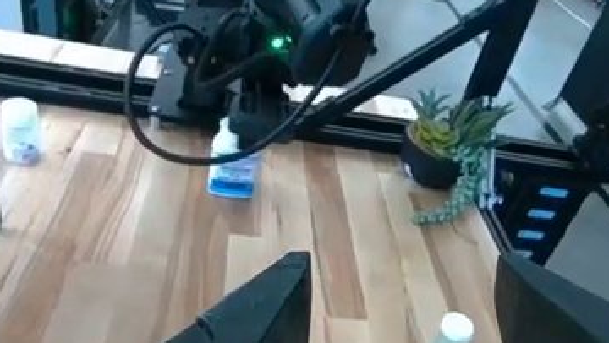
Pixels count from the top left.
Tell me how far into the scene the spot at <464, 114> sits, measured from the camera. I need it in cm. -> about 69 cm
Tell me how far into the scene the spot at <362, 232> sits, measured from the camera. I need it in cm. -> about 61 cm
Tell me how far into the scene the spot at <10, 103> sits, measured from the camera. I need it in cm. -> about 58 cm
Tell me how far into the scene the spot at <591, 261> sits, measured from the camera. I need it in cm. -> about 208 cm
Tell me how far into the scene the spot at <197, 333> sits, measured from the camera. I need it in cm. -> about 7 cm
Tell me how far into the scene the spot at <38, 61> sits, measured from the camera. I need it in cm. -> about 75 cm
